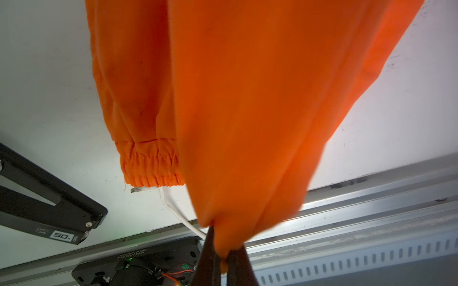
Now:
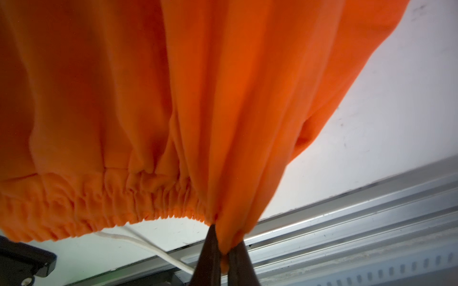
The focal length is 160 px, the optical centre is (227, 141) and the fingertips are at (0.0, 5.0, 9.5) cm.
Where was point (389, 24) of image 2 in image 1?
[375, 72]
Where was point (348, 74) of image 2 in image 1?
[350, 101]
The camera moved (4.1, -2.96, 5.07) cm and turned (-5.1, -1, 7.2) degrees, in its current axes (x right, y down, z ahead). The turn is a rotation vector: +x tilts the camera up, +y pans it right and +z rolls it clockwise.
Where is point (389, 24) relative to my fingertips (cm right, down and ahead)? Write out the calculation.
In image 1: (375, 72)
Lens distortion: small, but non-square pixels can throw off triangulation
Depth ≈ 7.8 cm
Right of the camera ≈ 7.9 cm
Down from the camera ≈ -5.3 cm
Offset = (right, down, depth) - fingertips = (7.9, -5.3, 7.8) - (0.0, 5.0, 9.5) = (7.9, -10.3, -1.7) cm
Is that point where the fingertips would close? no
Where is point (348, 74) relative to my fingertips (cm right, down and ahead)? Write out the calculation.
In image 1: (350, 101)
Lens distortion: small
Without the rotation = (350, 101) rotated by (5.1, 1, -7.2) degrees = (351, 69)
Shift in y = 69 - 74 = -5 px, too small to triangulate
Depth ≈ 8.8 cm
Right of the camera ≈ 6.7 cm
Down from the camera ≈ -3.5 cm
Offset = (right, down, depth) - fingertips = (6.7, -3.5, 8.8) - (0.0, 5.0, 9.5) = (6.7, -8.5, -0.7) cm
Is that point where the fingertips would close? no
